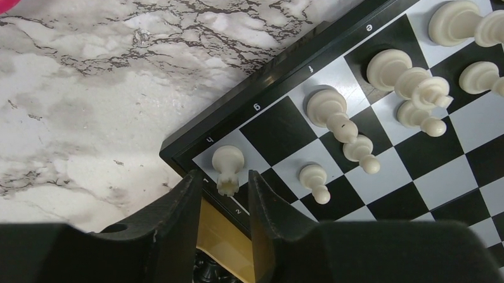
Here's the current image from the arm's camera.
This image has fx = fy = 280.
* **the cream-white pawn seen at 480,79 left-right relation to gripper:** Right
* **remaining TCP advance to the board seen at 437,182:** 0.007 m
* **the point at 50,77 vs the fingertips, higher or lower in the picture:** Higher
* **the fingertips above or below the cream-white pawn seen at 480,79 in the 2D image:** Below
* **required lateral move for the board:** Right
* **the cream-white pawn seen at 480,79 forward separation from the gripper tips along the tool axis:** 0.024 m
